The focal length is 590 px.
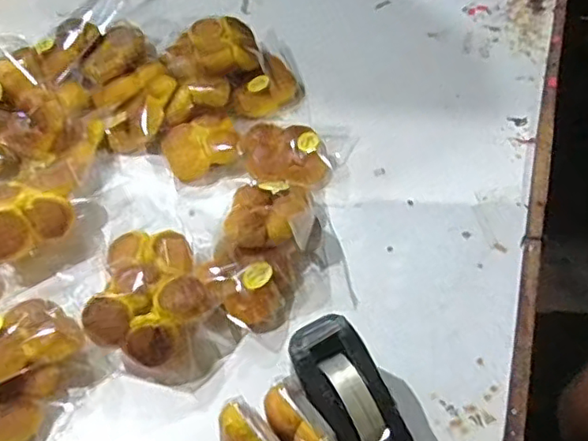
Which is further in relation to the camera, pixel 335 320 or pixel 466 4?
pixel 466 4

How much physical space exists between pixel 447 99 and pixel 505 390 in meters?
0.483

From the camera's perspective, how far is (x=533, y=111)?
2.827 ft

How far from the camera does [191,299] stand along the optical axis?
681 millimetres

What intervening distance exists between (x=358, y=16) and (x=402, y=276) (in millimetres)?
571

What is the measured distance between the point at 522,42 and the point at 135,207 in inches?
26.78

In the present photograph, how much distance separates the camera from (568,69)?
120.6cm

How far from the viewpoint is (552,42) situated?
3.075ft

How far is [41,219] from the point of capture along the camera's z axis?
0.790 meters

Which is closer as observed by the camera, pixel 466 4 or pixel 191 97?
pixel 191 97

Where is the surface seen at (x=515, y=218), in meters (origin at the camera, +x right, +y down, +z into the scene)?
(0.294, -0.002, 0.759)

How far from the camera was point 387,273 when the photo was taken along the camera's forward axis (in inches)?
29.67

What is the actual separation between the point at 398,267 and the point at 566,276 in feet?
1.433

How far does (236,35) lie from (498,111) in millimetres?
431

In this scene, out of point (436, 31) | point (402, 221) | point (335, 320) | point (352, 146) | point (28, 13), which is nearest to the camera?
point (335, 320)

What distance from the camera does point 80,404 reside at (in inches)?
27.38

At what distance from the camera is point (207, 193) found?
865 mm

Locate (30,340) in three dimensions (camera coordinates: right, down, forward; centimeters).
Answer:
(-28.4, 13.0, 68.9)

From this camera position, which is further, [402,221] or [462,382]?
[402,221]

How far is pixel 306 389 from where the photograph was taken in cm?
57.5

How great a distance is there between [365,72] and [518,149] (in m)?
0.298

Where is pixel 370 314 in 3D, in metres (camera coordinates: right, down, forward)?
(0.095, 0.115, 0.723)

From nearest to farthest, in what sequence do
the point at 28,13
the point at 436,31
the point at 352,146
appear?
1. the point at 352,146
2. the point at 436,31
3. the point at 28,13
